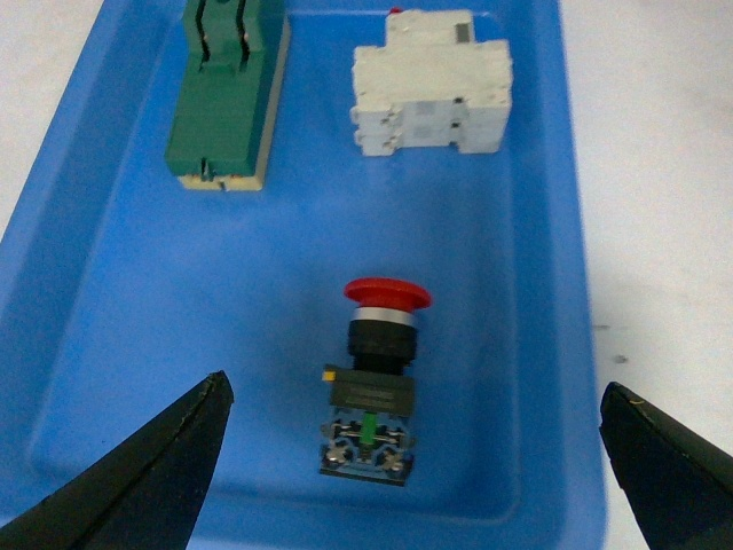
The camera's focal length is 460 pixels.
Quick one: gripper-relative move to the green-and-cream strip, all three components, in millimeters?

81 to the left, 34 up and 172 forward

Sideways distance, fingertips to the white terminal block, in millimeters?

22 to the right

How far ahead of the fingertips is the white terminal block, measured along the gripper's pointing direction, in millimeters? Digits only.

160

